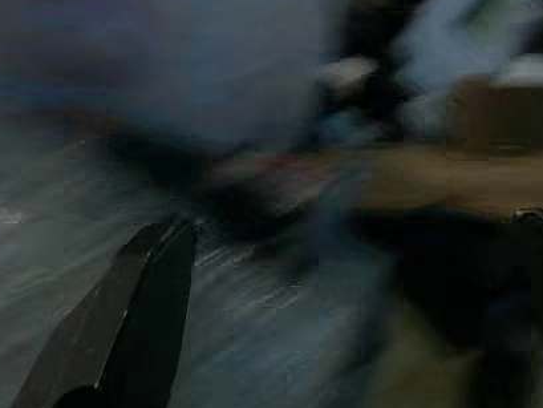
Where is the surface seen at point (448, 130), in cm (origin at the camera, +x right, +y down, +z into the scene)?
(8.7, -3.6, 26.3)

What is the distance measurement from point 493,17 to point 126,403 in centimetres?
30.0

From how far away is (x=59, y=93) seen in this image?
206mm

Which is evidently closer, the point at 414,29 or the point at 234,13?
the point at 234,13

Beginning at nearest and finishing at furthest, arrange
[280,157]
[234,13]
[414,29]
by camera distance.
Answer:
[234,13], [280,157], [414,29]

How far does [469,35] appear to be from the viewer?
0.30m

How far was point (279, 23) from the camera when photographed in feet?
0.69

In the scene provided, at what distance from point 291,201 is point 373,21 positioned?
6.49 inches

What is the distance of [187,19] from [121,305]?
5.64 inches

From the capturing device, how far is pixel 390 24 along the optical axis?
31.4 cm

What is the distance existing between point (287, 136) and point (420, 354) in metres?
0.10

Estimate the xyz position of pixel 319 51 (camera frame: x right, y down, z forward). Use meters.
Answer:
(0.020, -0.064, 0.223)

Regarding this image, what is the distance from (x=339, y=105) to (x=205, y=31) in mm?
116

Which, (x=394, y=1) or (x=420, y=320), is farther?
(x=394, y=1)

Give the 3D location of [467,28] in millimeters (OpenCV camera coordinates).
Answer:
(112, -100, 299)

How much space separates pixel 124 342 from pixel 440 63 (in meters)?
0.27

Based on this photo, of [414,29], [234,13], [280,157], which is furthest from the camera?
[414,29]

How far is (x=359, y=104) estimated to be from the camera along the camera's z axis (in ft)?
0.98

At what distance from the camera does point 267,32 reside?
8.26 inches

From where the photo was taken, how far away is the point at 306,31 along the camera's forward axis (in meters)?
0.22

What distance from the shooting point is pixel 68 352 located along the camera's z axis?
7.2 centimetres

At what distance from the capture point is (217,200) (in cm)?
20.4

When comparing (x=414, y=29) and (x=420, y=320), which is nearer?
(x=420, y=320)
